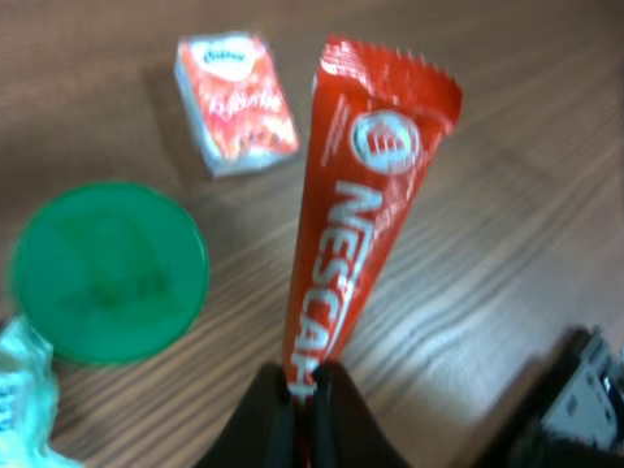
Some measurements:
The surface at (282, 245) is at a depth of 27.2 centimetres.
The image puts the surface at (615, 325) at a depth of 43.8 centimetres.
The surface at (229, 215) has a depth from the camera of 25.8 centimetres.
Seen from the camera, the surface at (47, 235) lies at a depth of 14.0 centimetres.
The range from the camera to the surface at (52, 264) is 14.0 centimetres.
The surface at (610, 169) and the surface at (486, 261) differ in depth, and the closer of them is the surface at (486, 261).
